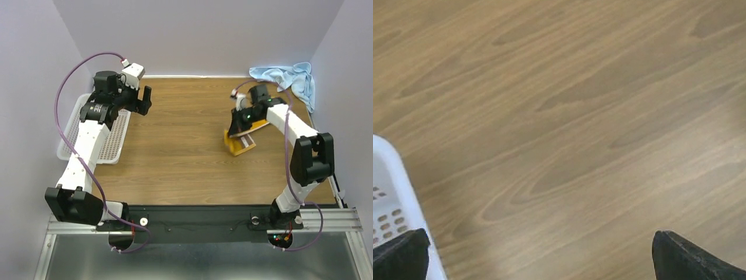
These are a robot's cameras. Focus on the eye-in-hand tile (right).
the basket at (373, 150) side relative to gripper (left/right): Left
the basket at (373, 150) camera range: 34 cm
